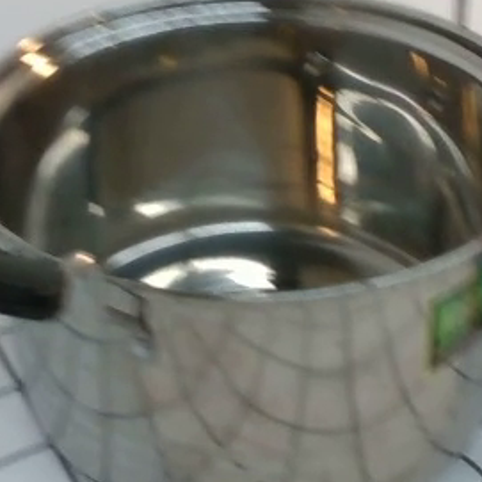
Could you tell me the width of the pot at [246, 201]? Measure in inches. ~9.5 in
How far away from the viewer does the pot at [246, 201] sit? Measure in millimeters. ~528 mm
